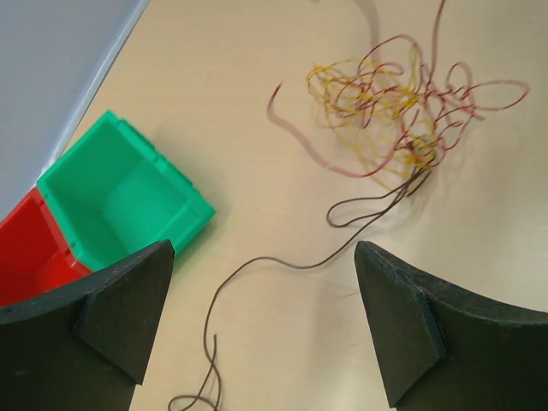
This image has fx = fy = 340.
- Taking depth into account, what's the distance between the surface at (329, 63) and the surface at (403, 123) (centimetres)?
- 12.9 centimetres
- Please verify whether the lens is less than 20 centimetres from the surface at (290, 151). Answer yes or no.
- no
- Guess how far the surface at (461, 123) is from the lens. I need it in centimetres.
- Looks like 30.8 centimetres.
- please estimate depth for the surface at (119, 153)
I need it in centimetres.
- The camera is 41.6 centimetres from the surface at (119, 153).
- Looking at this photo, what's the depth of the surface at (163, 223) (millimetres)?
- Looks like 390 millimetres.
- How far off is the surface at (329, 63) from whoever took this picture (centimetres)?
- About 39.9 centimetres.
